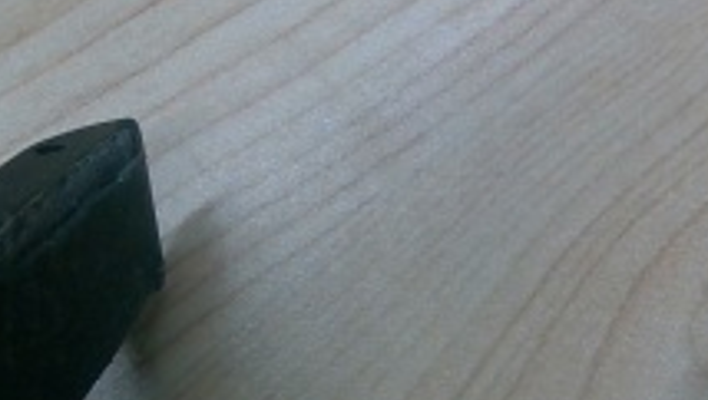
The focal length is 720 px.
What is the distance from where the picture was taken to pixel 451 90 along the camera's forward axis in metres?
0.106

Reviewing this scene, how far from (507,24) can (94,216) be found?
0.066 m

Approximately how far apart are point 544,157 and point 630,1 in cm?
3.1

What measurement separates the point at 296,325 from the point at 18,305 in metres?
0.038

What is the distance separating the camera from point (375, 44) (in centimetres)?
11.0

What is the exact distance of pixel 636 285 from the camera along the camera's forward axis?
0.093 meters

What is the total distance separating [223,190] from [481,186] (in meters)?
0.036

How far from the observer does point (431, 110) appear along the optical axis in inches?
4.15

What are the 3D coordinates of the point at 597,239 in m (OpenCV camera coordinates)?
(0.034, 0.006, 0.096)

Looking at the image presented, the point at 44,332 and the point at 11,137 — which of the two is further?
the point at 11,137

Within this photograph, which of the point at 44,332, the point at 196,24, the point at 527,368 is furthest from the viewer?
the point at 196,24

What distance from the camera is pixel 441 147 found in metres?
0.103

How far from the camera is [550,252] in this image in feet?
0.315

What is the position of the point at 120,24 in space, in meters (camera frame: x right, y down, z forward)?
(-0.036, -0.027, 0.116)

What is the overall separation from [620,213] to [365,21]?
4.8cm

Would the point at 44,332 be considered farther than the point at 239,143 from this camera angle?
No

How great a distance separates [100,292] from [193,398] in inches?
0.95

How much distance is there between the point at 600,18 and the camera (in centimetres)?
10.7

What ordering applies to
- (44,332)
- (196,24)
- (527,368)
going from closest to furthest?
1. (44,332)
2. (527,368)
3. (196,24)

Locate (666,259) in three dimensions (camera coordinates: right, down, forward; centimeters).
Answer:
(4.3, 0.8, 9.4)

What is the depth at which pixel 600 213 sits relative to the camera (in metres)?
0.097

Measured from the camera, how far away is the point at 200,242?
10.3cm
